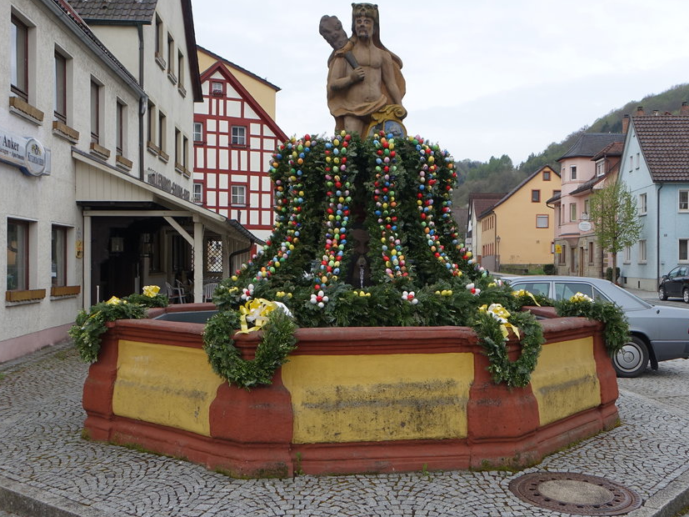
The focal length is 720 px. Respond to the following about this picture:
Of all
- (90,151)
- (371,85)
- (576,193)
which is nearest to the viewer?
(371,85)

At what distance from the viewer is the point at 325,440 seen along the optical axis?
16.7ft

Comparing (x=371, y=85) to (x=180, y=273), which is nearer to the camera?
(x=371, y=85)

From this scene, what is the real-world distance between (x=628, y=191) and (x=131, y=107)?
3158 cm

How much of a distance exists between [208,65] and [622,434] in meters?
41.4

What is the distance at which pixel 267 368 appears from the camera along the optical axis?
4920mm

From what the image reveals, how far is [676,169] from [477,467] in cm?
3741

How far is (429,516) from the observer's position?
4.24 metres

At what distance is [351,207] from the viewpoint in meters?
7.05

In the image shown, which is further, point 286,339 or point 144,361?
point 144,361

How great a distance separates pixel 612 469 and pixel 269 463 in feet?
8.29

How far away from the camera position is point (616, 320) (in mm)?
6491

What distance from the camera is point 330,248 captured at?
22.0 ft

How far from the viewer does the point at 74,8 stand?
18.5 m

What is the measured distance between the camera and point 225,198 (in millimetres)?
37500

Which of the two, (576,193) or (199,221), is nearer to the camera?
(199,221)

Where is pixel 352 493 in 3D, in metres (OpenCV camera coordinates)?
(0.06, 1.53, 4.68)

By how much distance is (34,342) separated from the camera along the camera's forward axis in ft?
41.8

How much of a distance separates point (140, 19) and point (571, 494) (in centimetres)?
1707

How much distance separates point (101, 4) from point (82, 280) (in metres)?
7.89

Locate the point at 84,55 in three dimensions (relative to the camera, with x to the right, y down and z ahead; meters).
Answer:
(-5.43, -4.25, 15.32)

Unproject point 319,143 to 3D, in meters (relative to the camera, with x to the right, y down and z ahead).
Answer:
(-0.23, -1.10, 6.85)

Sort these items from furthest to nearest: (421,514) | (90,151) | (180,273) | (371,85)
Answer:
1. (180,273)
2. (90,151)
3. (371,85)
4. (421,514)
